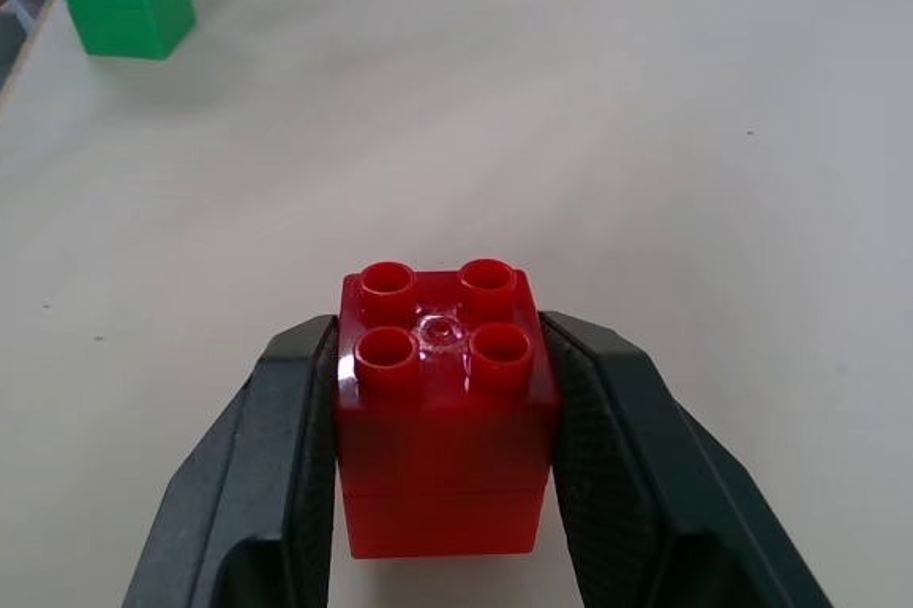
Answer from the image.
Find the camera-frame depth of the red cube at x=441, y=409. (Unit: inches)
Estimated at 3.2 in.
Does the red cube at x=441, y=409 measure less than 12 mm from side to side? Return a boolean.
false
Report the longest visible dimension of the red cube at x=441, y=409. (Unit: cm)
Maybe 4.6 cm.
